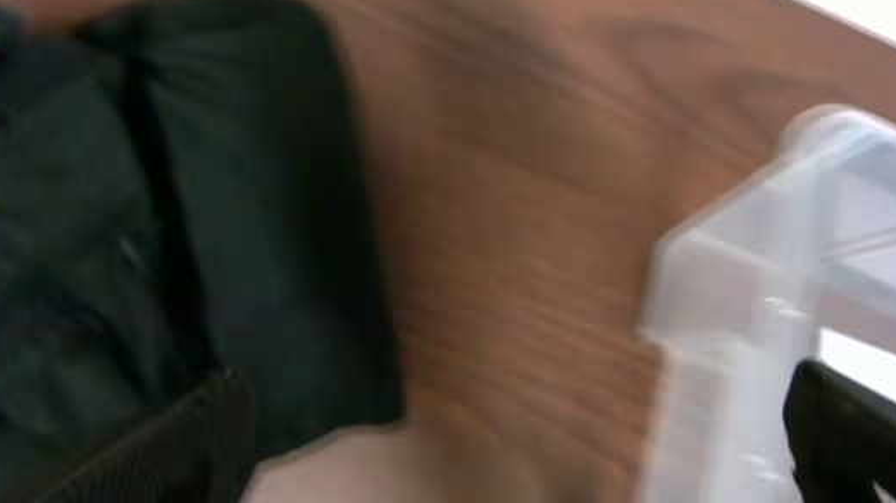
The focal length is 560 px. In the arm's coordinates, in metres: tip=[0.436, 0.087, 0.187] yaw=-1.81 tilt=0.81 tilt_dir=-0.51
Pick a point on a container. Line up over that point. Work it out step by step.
Container: pixel (869, 260)
Going straight down, the gripper lands at: (402, 383)
Offset right in the image ≈ 0.237 m
Offset up in the image ≈ 0.063 m
Image right, in the arm's axes = (cos(yaw), sin(yaw)) = (cos(-1.81), sin(-1.81)) = (-0.237, -0.972)
Image up, in the arm's axes = (-sin(yaw), cos(yaw)) = (0.972, -0.237)
Move = offset right × image right + offset up × image up = 0.237 × (-0.237, -0.972) + 0.063 × (0.972, -0.237) = (0.005, -0.245) m
Goal = tip + move = (0.436, 0.087) + (0.005, -0.245) = (0.441, -0.158) m
Length of the move = √(0.005² + (-0.245)²) = 0.245 m
Lined up before the move (within 0.02 m)? 0.245 ≥ 0.02, so no
